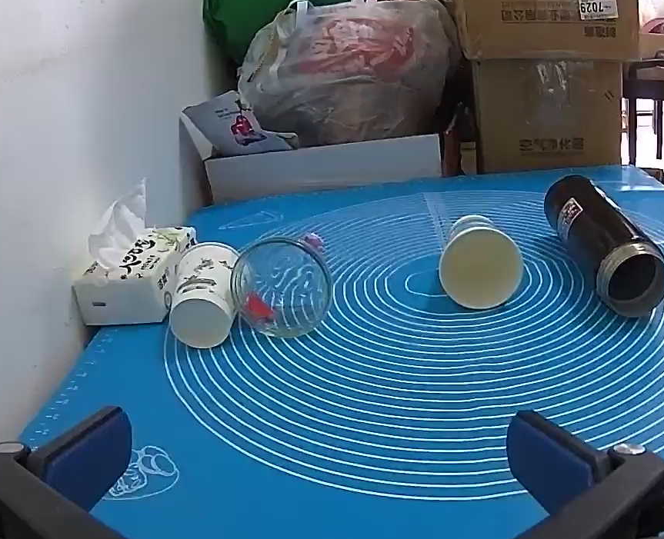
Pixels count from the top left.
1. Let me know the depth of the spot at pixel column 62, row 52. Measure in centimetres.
51.5 cm
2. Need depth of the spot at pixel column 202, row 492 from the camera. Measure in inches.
12.4 in
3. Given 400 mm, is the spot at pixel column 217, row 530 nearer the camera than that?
yes
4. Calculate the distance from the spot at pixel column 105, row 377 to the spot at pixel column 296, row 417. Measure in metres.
0.180 m
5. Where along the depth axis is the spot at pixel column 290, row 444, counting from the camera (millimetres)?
348 mm
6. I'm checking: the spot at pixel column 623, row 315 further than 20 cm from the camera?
yes
